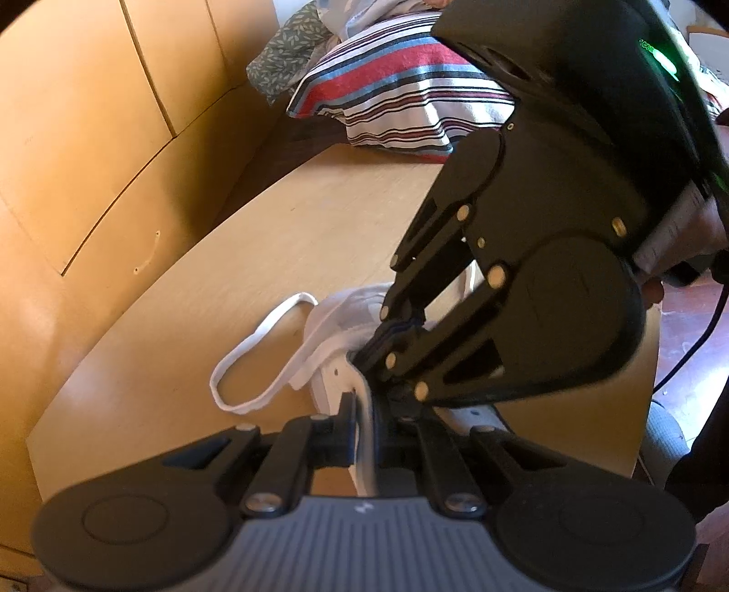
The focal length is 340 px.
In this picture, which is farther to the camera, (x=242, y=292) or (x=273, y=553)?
(x=242, y=292)

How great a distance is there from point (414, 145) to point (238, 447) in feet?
1.514

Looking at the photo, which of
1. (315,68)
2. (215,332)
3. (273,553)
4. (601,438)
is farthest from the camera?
(315,68)

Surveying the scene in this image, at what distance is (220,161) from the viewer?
0.794m

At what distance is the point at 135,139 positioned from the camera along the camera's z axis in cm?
46.5

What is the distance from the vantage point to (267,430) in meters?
0.244

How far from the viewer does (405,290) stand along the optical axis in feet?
0.490

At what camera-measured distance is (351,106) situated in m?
0.401

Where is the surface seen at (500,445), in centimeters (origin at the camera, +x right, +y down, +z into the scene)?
(3.7, 3.4, 8.4)

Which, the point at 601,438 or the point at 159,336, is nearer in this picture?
the point at 601,438

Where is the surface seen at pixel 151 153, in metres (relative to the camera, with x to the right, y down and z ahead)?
(-0.421, -0.335, 0.521)

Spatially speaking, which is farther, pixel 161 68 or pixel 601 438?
pixel 161 68

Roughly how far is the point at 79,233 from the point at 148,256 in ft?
0.566

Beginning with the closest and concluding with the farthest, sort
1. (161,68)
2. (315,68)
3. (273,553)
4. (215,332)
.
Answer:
(273,553), (215,332), (315,68), (161,68)

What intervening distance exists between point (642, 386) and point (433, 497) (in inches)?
10.27

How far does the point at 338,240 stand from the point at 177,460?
31.8cm

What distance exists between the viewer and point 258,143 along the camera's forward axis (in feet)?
3.409

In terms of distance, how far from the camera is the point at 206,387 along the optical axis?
27.4 centimetres

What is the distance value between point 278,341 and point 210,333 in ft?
0.255

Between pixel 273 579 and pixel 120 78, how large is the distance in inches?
29.08

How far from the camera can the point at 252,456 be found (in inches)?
3.44

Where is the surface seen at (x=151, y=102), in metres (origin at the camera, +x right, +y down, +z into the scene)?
(-0.434, -0.447, 0.485)

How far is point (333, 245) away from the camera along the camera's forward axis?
1.184 ft
